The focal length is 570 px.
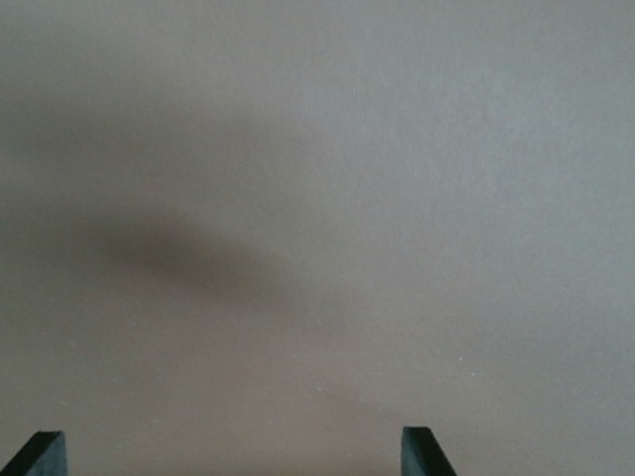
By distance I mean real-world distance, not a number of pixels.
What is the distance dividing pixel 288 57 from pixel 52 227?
0.15 m

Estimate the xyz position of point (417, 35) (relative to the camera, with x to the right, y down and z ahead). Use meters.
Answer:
(0.047, -0.096, 0.271)

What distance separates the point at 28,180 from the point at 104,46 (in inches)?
3.04

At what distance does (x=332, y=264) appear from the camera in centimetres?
29.5

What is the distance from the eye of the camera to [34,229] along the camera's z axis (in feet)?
0.91

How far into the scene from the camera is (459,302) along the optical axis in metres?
0.30

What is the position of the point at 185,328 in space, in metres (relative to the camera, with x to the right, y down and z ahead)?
(-0.070, 0.048, 0.297)

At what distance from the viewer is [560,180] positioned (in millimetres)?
293

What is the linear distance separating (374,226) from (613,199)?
0.12 m

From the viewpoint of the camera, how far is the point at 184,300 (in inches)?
11.55

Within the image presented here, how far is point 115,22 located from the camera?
0.26 metres

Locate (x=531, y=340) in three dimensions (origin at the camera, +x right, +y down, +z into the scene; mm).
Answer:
(114, 55, 313)

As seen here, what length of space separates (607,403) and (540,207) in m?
0.12

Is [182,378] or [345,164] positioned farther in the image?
[182,378]

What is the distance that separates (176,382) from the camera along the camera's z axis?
30.5 cm

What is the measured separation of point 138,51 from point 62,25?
38 mm

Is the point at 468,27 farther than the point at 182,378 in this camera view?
No

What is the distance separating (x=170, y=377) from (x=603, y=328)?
0.23 metres

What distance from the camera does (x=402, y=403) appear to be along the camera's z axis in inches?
12.47

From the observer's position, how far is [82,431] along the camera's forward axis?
30.8 centimetres

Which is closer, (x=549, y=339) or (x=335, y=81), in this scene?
(x=335, y=81)
